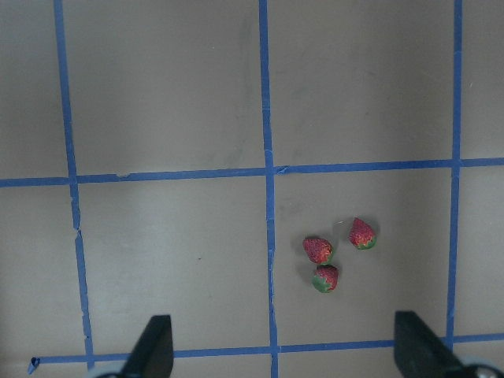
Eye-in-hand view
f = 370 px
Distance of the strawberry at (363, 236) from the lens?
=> Maybe 0.442 m.
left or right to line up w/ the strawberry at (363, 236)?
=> Confirmed: right.
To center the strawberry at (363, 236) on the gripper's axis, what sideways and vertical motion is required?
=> Move 0.118 m right and 0.028 m down.
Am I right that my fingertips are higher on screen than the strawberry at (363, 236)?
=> No.
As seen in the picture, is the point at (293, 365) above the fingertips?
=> No.
